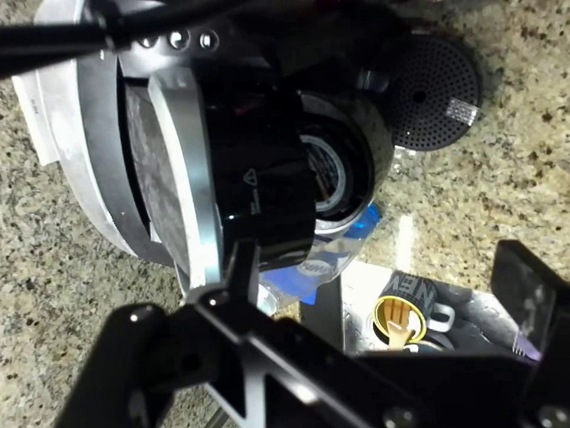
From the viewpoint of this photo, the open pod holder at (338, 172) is 10.6 inches away.
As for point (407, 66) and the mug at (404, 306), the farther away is the mug at (404, 306).
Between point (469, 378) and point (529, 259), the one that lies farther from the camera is point (529, 259).
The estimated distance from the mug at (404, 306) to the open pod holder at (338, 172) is 20.8 inches.
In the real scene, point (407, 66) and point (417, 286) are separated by 16.6 inches, point to point.
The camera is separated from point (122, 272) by 22.4 inches.
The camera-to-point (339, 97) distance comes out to 10.8 inches.
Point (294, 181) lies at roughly 8.8 inches from the camera.
